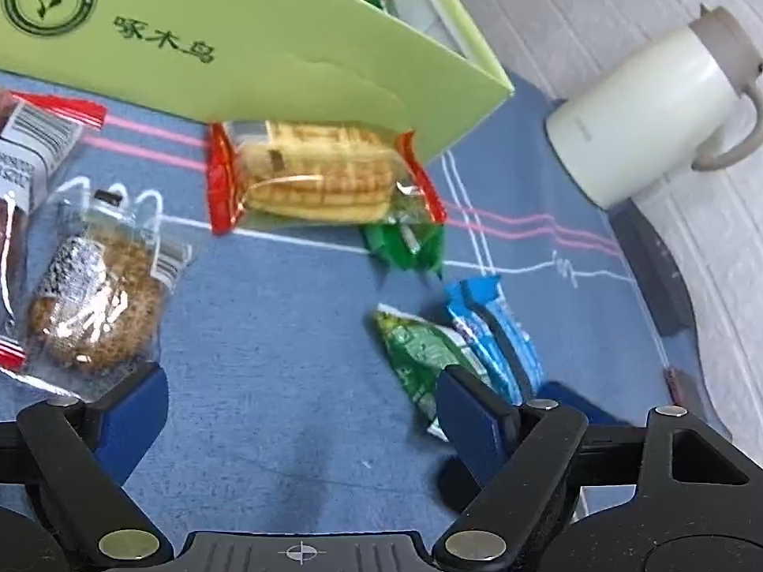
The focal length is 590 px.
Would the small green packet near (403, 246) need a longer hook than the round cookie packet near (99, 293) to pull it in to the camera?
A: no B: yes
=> B: yes
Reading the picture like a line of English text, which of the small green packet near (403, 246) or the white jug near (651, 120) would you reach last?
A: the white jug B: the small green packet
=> A: the white jug
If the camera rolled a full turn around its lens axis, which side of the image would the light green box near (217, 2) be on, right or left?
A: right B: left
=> B: left
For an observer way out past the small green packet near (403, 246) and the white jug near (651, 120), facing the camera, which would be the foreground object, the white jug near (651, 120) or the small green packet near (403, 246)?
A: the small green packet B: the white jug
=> B: the white jug
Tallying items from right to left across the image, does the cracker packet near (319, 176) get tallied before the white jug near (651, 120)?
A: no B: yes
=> A: no
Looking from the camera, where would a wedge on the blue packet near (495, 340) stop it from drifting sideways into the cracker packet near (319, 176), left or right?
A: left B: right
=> A: left
